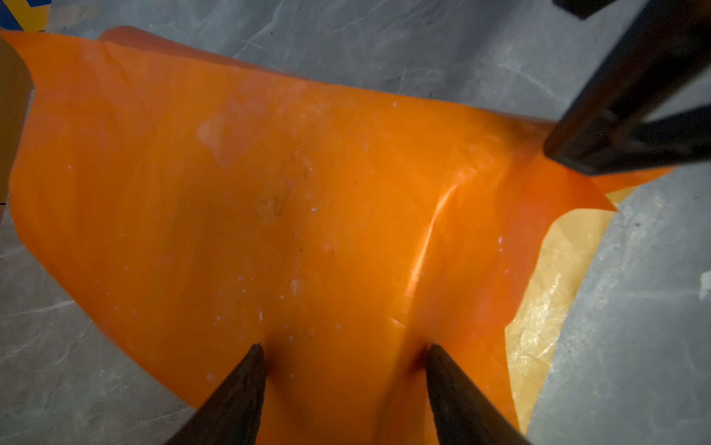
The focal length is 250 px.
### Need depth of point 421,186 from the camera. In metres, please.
Around 0.078 m.

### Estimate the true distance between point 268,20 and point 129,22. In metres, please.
Around 0.159 m.

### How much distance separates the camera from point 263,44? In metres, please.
Around 0.189 m.

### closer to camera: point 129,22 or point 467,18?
Point 467,18.

